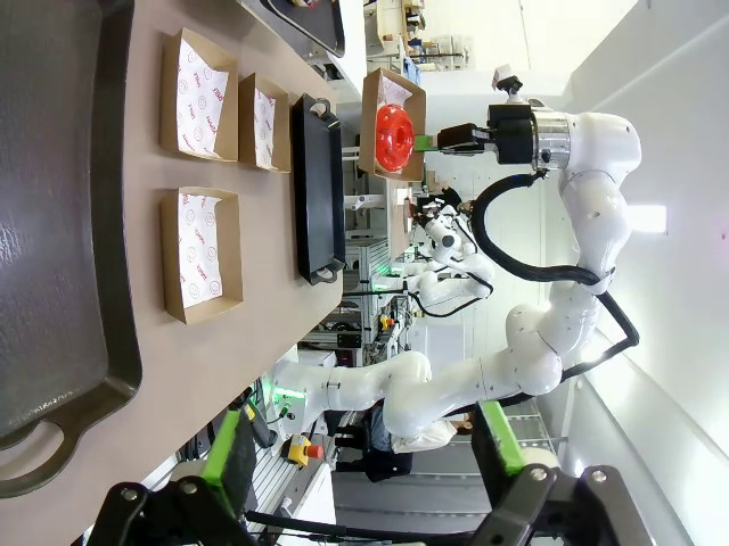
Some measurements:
real distance the spot at (333, 109) to the spot at (213, 131): 59.7 cm
the spot at (333, 109) depth from viewpoint: 101.6 cm
the spot at (590, 52) depth from viewpoint: 304.4 cm
deeper object, the spot at (213, 131) vs the spot at (273, 61): the spot at (273, 61)
the spot at (660, 238) vs the spot at (694, 149) depth delta: 55.2 cm
